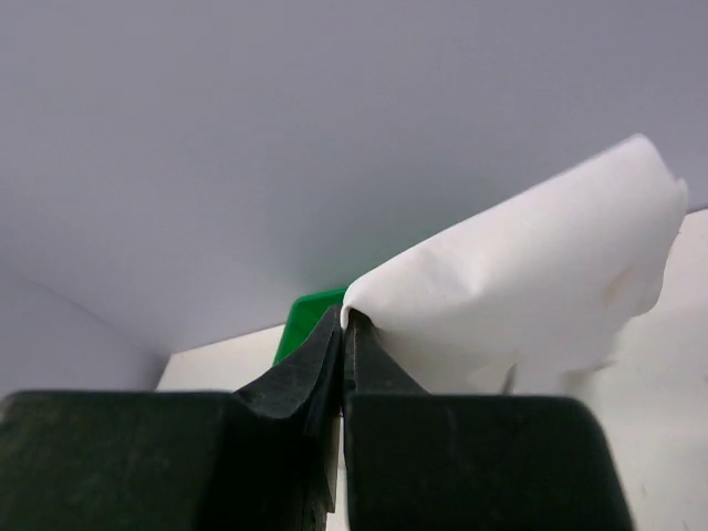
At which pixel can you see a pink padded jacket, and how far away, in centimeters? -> I can't tell, because I don't see any pink padded jacket.
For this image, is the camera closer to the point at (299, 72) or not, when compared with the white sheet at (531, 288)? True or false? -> false
